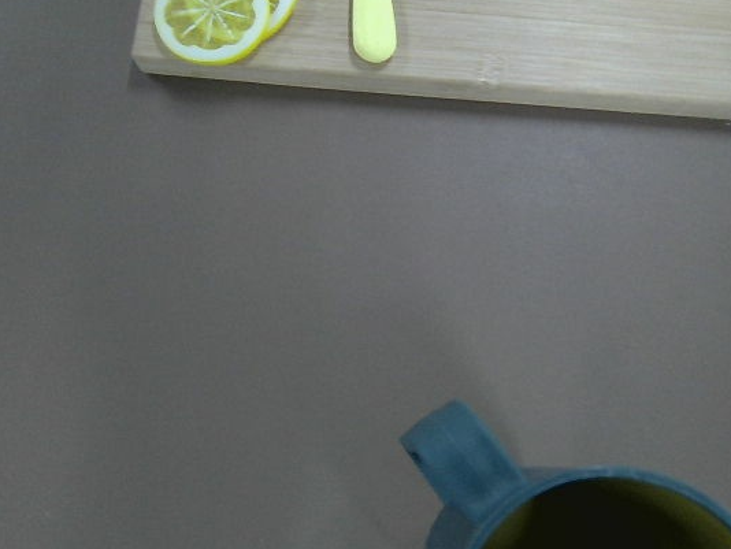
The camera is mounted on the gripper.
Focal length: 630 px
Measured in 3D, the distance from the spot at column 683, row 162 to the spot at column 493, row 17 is 12.7 centimetres.
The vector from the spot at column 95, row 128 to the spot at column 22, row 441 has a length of 16.2 centimetres.
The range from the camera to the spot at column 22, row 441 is 30.5 centimetres.
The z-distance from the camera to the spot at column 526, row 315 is 31.5 centimetres.
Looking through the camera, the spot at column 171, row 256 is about 32.5 centimetres away.
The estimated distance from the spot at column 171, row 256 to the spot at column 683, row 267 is 26.2 centimetres.
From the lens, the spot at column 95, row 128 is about 34.3 centimetres away.
